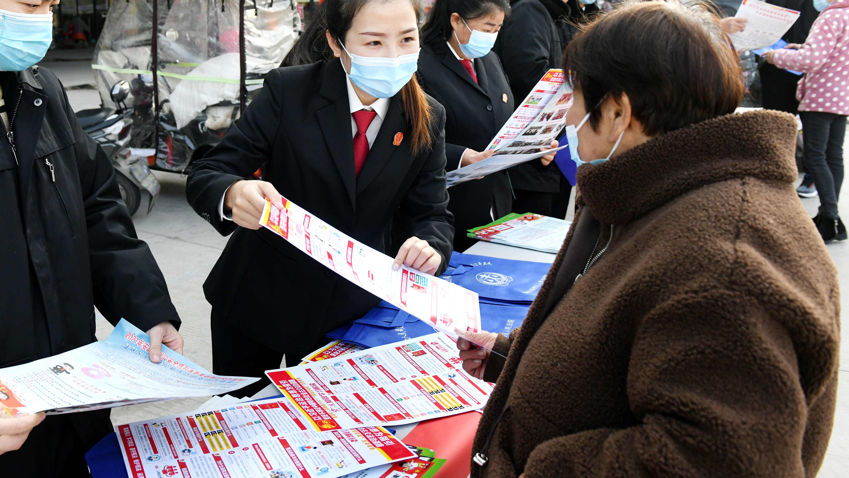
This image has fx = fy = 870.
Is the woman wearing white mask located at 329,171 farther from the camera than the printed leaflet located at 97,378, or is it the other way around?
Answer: woman wearing white mask
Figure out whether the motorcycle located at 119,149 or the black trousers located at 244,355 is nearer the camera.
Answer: black trousers
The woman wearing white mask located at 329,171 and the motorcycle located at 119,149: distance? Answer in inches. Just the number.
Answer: 111.5
